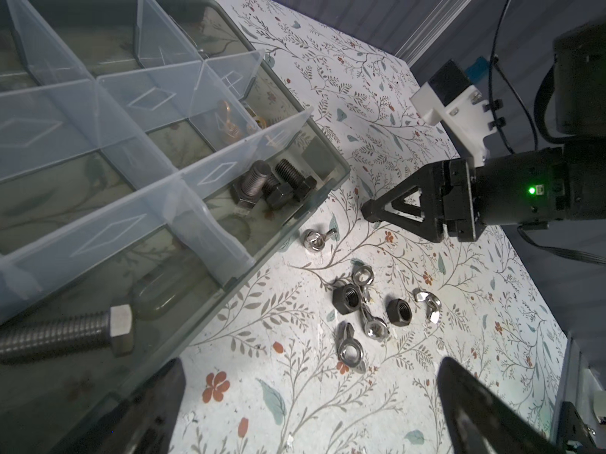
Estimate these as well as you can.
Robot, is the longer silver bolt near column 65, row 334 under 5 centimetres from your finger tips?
No

